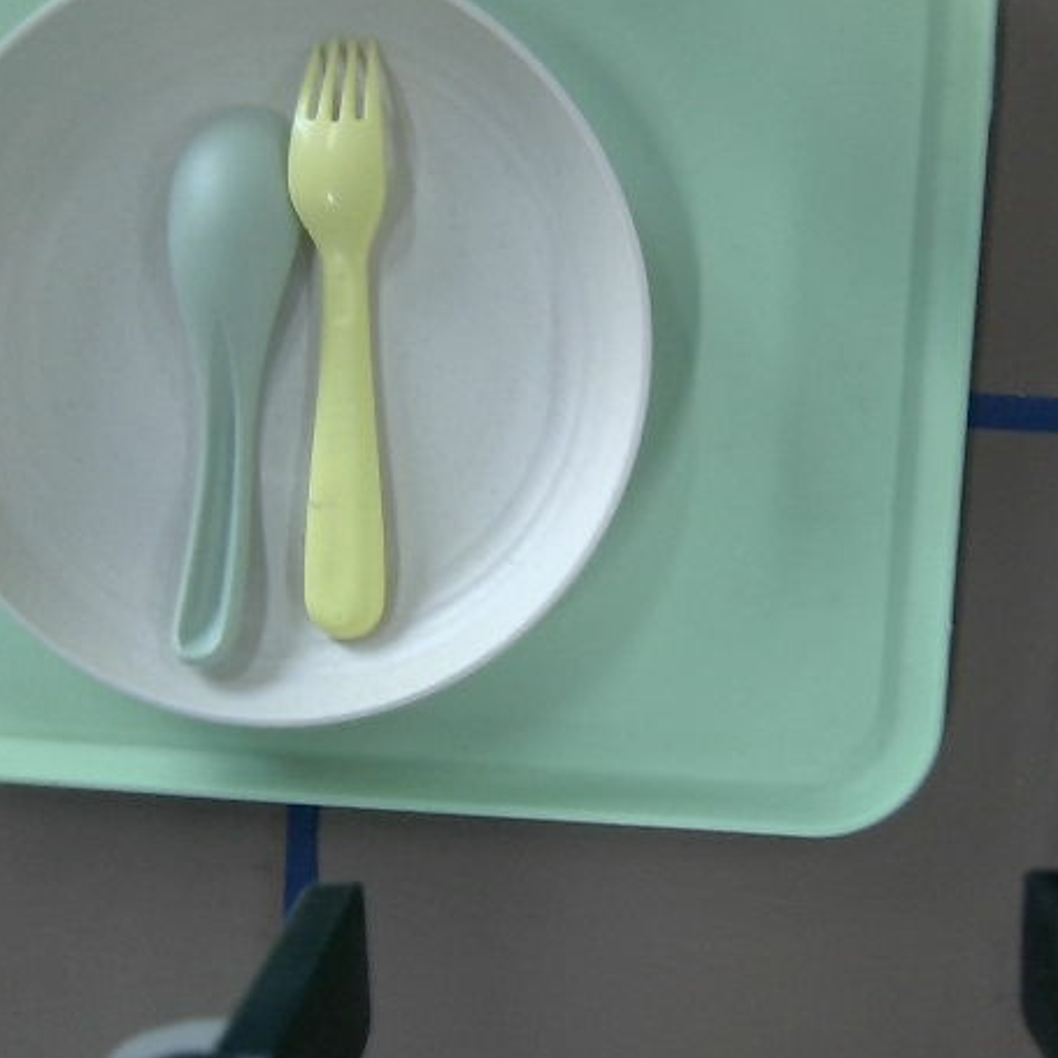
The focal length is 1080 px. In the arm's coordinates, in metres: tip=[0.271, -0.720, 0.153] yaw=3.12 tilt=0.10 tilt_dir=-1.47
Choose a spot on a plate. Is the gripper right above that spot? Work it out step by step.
Plate: at (40, 380)
Spot straight below the gripper: (661, 713)
Offset right in the image ~ -0.168 m
Offset up in the image ~ 0.097 m
Image right, in the arm's axes = (cos(yaw), sin(yaw)) = (cos(3.12), sin(3.12)) = (-1.000, 0.022)
Image up, in the arm's axes = (-sin(yaw), cos(yaw)) = (-0.022, -1.000)
Move = offset right * image right + offset up * image up = -0.168 * (-1.000, 0.022) + 0.097 * (-0.022, -1.000) = (0.166, -0.101) m
New position = tip + move = (0.271, -0.720) + (0.166, -0.101) = (0.437, -0.821) m
Distance to move = sqrt(0.166**2 + (-0.101)**2) = 0.194 m
Lined up (within 0.02 m)? 0.194 >= 0.02, so no
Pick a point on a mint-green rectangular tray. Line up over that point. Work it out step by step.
Mint-green rectangular tray: at (738, 673)
Spot straight below the gripper: (661, 713)
Offset right in the image ~ 0.022 m
Offset up in the image ~ 0.011 m
Image right, in the arm's axes = (cos(yaw), sin(yaw)) = (cos(3.12), sin(3.12)) = (-1.000, 0.022)
Image up, in the arm's axes = (-sin(yaw), cos(yaw)) = (-0.022, -1.000)
Move = offset right * image right + offset up * image up = 0.022 * (-1.000, 0.022) + 0.011 * (-0.022, -1.000) = (-0.022, -0.011) m
New position = tip + move = (0.271, -0.720) + (-0.022, -0.011) = (0.249, -0.731) m
Distance to move = sqrt((-0.022)**2 + (-0.011)**2) = 0.025 m
Lined up already (within 0.02 m)? 0.025 >= 0.02, so no
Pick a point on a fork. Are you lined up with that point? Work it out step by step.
Fork: at (336, 154)
Spot straight below the gripper: (661, 713)
Offset right in the image ~ -0.081 m
Offset up in the image ~ 0.151 m
Image right, in the arm's axes = (cos(yaw), sin(yaw)) = (cos(3.12), sin(3.12)) = (-1.000, 0.022)
Image up, in the arm's axes = (-sin(yaw), cos(yaw)) = (-0.022, -1.000)
Move = offset right * image right + offset up * image up = -0.081 * (-1.000, 0.022) + 0.151 * (-0.022, -1.000) = (0.078, -0.153) m
New position = tip + move = (0.271, -0.720) + (0.078, -0.153) = (0.349, -0.873) m
Distance to move = sqrt(0.078**2 + (-0.153)**2) = 0.172 m
Lined up (within 0.02 m)? 0.172 >= 0.02, so no
